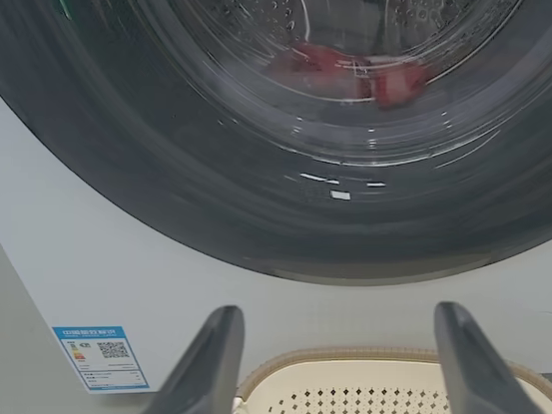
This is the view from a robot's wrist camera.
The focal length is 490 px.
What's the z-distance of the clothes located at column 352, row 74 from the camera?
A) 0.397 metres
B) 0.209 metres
A)
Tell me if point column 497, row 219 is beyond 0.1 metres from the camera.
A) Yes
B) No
A)
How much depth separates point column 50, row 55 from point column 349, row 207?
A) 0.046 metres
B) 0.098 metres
A)
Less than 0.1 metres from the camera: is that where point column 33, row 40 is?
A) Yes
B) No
B)
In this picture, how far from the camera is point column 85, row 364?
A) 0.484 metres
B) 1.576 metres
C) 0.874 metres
A)
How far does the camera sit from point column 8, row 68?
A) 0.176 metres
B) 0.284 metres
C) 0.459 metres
B)
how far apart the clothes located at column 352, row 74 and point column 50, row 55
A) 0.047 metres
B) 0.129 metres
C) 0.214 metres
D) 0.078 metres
C)
